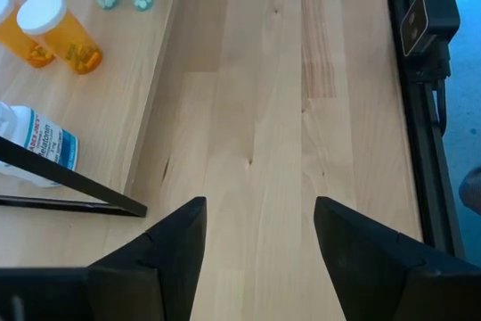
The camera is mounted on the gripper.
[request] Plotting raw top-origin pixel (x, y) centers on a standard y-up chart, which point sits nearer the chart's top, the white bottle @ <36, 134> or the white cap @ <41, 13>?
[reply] the white bottle
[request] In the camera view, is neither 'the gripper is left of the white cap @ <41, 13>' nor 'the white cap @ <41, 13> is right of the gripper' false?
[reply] no
